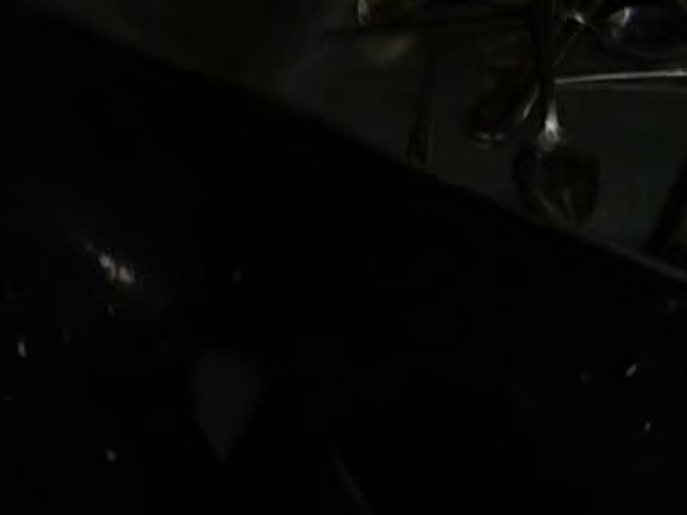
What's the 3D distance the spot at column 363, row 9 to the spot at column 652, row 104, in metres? 0.169 metres.
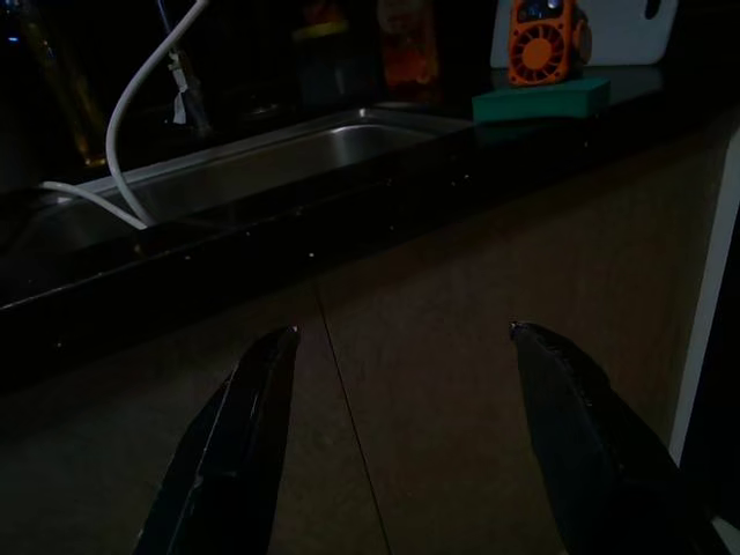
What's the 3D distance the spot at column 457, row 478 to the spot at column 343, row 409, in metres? 0.222 metres.
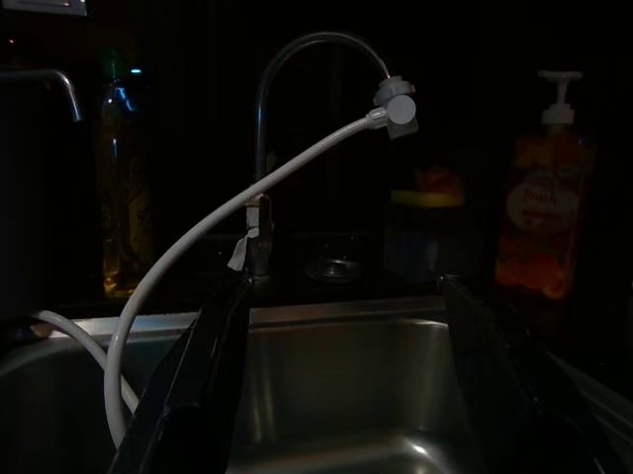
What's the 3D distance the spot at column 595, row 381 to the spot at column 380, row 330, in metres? 0.224 metres.
